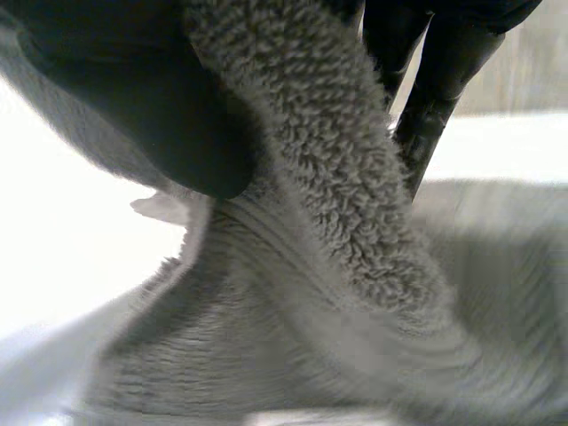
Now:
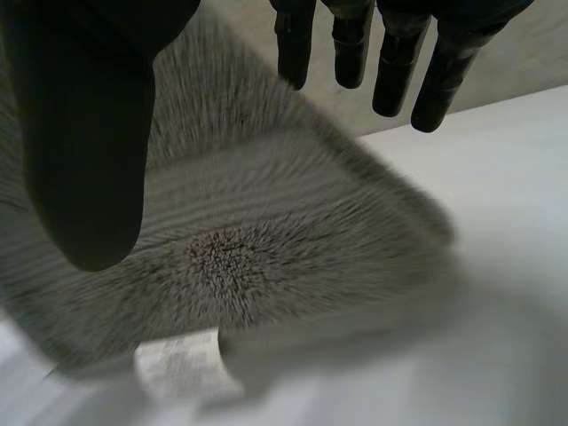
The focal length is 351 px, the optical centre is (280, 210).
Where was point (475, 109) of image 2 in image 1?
[525, 114]
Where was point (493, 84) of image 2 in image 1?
[552, 91]
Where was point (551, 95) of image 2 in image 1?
out of view
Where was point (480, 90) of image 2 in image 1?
[535, 95]
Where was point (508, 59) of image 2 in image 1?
out of view
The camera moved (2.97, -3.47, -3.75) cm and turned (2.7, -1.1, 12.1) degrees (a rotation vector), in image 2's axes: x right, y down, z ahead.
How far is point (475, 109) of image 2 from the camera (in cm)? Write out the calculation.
In image 1: (525, 114)
Lens distortion: small
With the camera's turn undone = (525, 114) rotated by (-2.7, 1.1, -12.1) degrees = (507, 81)
Shift in x = 507 - 475 = 32 px
Pixels from centre = 507 - 280 = 227 px
Depth = (focal length · move right - pixels from centre · move ahead) / shift = (351 · 2.97 - 227 · (-3.75)) / 32 = (1042.47 - (-851.25)) / 32 = 1893.72 / 32 = 59.2 cm
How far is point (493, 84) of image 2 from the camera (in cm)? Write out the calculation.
In image 1: (552, 91)
Lens distortion: small
With the camera's turn undone = (552, 91) rotated by (-2.7, 1.1, -12.1) degrees = (528, 53)
Shift in x = 528 - 493 = 35 px
Pixels from centre = 528 - 280 = 248 px
Depth = (focal length · move right - pixels from centre · move ahead) / shift = (351 · 2.97 - 248 · (-3.75)) / 35 = (1042.47 - (-930)) / 35 = 1972.47 / 35 = 56.4 cm
